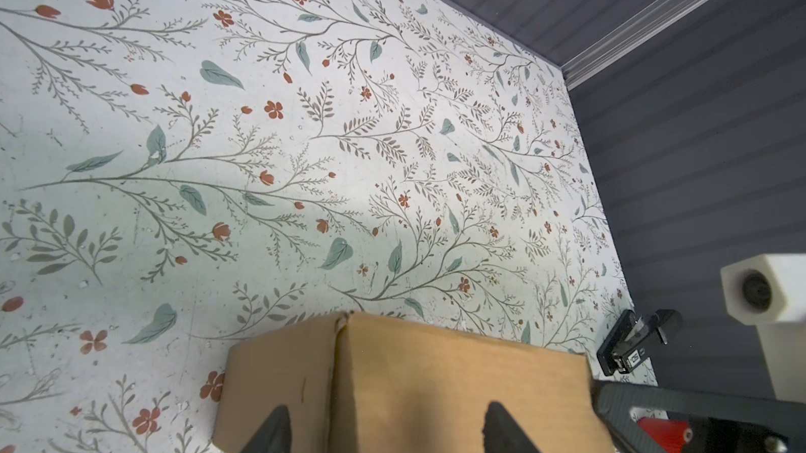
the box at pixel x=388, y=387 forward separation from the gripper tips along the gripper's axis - 1.0 cm
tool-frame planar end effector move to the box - right: 0.1 cm, then up: 0.1 cm
